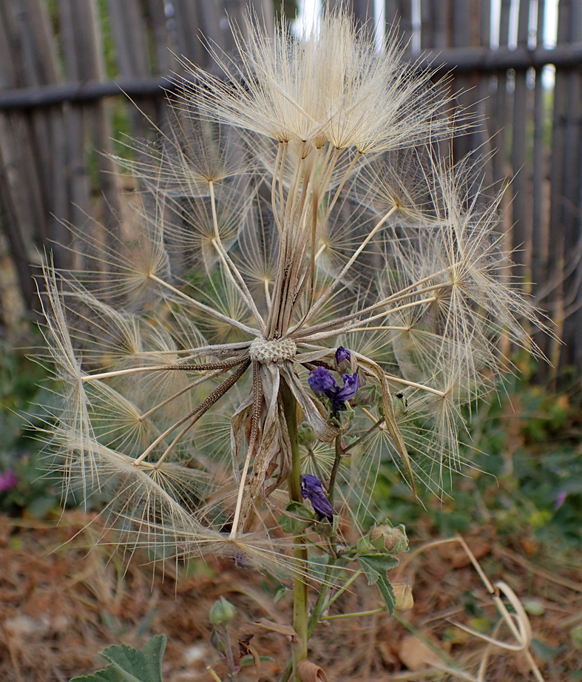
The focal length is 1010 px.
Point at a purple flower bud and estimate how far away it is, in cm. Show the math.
Pixel: (316, 496)
Endpoints: (304, 475), (332, 522)
Size in the image = √((332 − 304)² + (522 − 475)²) = 55 px
True size ≈ 1.2 cm
Depth = focal length × true size ÷ size in the image = 1010 × 1.2 ÷ 55 = 22.0 cm
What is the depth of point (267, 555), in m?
0.22
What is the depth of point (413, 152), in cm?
26.7
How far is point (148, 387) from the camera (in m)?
0.27
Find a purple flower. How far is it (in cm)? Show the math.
Pixel: (333, 387)
Endpoints: (309, 375), (353, 396)
Size in the image = √((353 − 309)² + (396 − 375)²) = 49 px
True size ≈ 1.0 cm
Depth = focal length × true size ÷ size in the image = 1010 × 1.0 ÷ 49 = 20.6 cm
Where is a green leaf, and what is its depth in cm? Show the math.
Pixel: (379, 575)
Endpoints: (372, 554), (393, 612)
Size in the image = √((393 − 372)² + (612 − 554)²) = 62 px
True size ≈ 1.4 cm
Depth = focal length × true size ÷ size in the image = 1010 × 1.4 ÷ 62 = 22.8 cm
